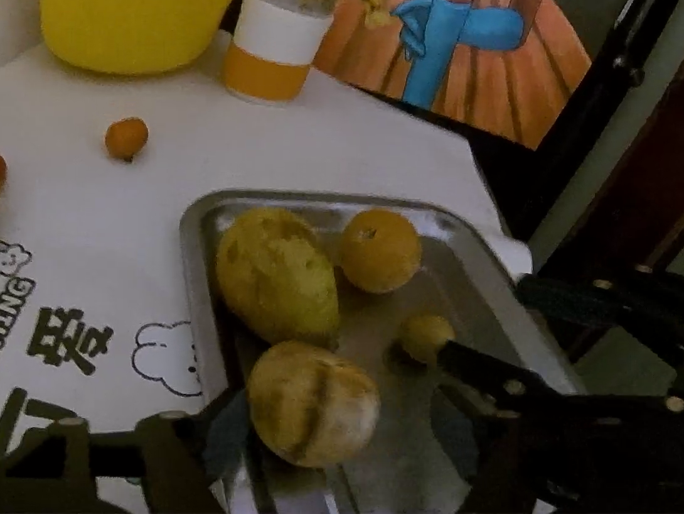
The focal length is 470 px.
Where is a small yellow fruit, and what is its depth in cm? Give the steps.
Pixel: (424, 335)
Edge pixels: (409, 356), (438, 315)
Span in pixels = √((438 − 409)² + (356 − 315)²) = 50 px
Actual span ≈ 2.5 cm
Depth = focal length × actual span / span in pixels = 470 × 2.5 / 50 = 23.5 cm
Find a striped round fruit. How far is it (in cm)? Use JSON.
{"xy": [314, 400], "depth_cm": 15.5}
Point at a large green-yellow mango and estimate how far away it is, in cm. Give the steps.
Pixel: (277, 276)
Edge pixels: (217, 282), (334, 273)
Span in pixels = √((334 − 217)² + (282 − 273)²) = 117 px
Actual span ≈ 5.1 cm
Depth = focal length × actual span / span in pixels = 470 × 5.1 / 117 = 20.5 cm
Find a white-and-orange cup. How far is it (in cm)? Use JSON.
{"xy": [277, 46], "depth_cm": 35.8}
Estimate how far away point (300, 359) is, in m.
0.167
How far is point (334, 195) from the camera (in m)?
0.298
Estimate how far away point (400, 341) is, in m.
0.242
